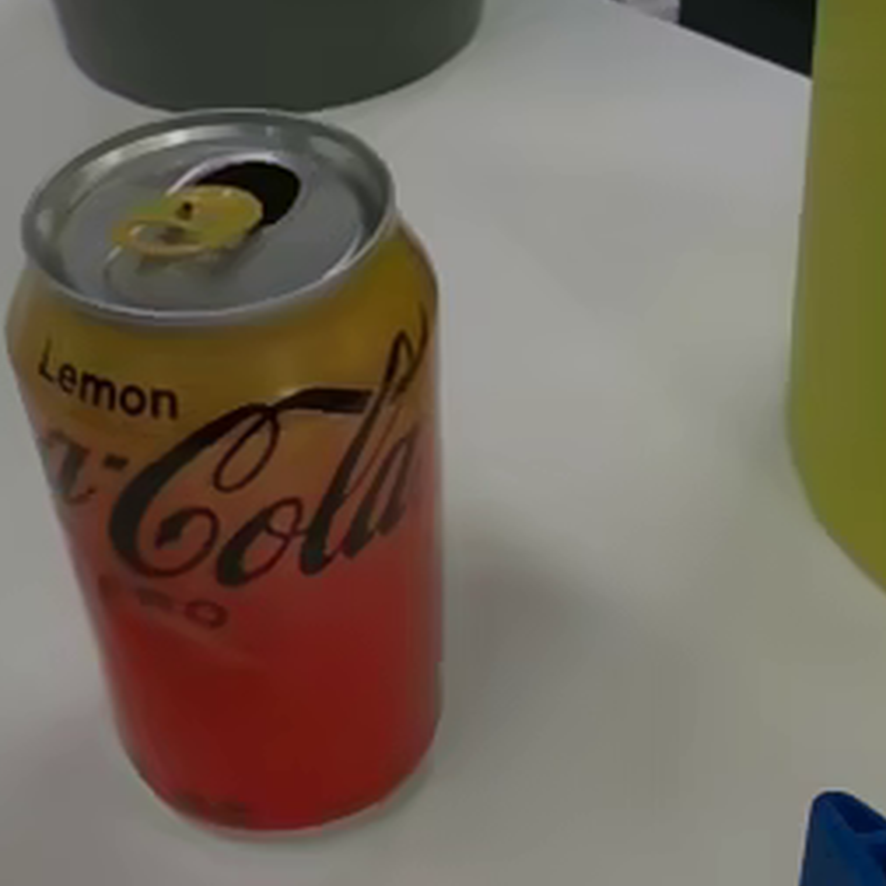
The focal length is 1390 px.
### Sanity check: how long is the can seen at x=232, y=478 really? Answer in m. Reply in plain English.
The longest side of the can seen at x=232, y=478 is approximately 0.129 m.

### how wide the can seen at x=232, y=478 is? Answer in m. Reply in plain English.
The estimated width of the can seen at x=232, y=478 is 0.062 m.

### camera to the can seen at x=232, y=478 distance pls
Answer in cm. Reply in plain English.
The distance between the lens and the can seen at x=232, y=478 is 19.3 cm.

